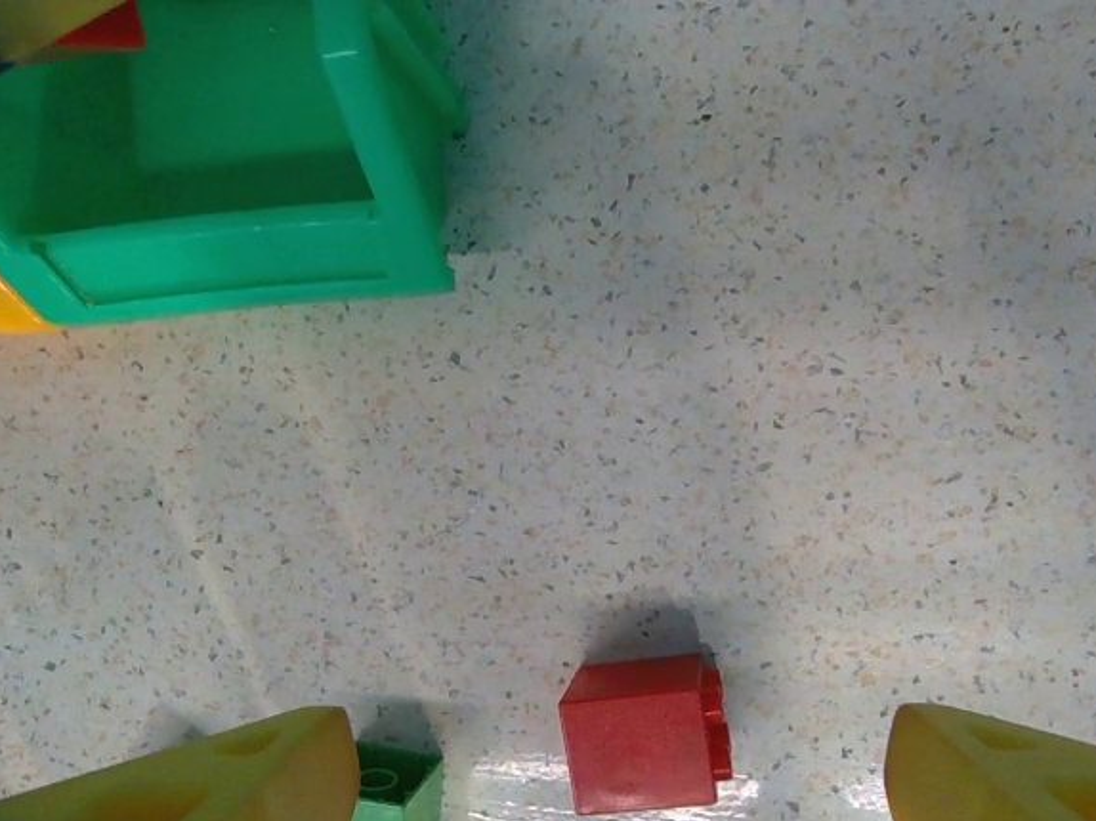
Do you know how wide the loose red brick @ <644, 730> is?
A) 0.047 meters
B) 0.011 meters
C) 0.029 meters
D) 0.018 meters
A) 0.047 meters
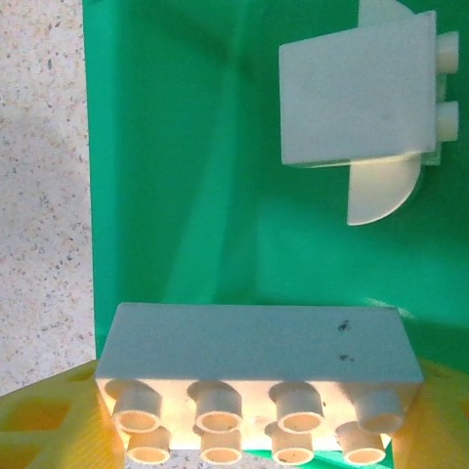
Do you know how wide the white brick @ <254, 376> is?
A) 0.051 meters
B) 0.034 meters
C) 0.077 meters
B) 0.034 meters
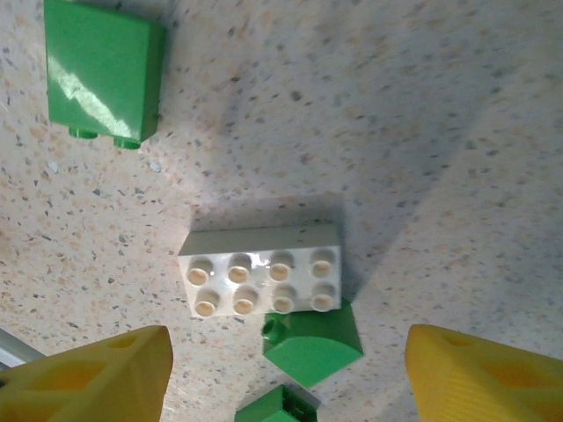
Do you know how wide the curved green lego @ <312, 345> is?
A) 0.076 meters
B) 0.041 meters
B) 0.041 meters
